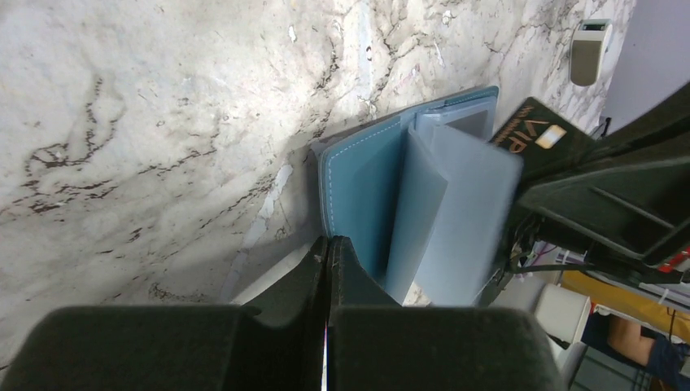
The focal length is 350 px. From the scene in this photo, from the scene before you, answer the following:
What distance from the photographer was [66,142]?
0.273 feet

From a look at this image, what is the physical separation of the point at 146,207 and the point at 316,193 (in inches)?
2.67

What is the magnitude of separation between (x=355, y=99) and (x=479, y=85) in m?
0.119

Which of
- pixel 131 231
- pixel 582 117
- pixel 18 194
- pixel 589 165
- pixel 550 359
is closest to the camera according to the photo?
pixel 550 359

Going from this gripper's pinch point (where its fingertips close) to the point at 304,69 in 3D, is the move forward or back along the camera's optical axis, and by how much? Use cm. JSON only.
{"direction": "back", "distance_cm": 2.3}

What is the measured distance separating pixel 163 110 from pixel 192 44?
0.78 inches

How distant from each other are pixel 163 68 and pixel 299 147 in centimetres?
5.5

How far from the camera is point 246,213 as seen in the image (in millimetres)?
128

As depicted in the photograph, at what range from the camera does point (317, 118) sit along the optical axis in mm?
138

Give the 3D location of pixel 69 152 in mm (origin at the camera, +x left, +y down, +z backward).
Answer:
(67, -11, -84)

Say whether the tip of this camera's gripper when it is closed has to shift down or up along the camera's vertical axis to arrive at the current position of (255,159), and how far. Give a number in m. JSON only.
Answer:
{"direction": "up", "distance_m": 0.033}

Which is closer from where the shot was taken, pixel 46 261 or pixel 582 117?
pixel 46 261

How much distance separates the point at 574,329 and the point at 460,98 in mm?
694

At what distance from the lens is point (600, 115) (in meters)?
0.636

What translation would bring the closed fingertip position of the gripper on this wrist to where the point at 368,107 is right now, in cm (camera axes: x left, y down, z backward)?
(-1.6, -6.0, -0.8)

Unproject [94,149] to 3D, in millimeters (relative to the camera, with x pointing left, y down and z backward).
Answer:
(64, -13, -88)

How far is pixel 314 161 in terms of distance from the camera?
0.476 feet

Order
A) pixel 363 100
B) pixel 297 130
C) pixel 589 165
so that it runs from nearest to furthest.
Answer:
1. pixel 297 130
2. pixel 363 100
3. pixel 589 165

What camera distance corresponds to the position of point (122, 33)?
84 millimetres

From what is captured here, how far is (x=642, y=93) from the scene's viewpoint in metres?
0.581

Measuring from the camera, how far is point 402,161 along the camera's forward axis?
0.179 meters

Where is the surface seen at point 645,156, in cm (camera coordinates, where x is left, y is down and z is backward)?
(-14.3, -2.1, -16.8)

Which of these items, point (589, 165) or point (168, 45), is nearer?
point (168, 45)

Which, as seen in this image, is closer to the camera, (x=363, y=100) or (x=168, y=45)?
(x=168, y=45)

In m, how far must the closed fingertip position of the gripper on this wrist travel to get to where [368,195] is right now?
0.029

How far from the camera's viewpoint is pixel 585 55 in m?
0.345

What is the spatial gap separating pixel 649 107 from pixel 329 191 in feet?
2.285
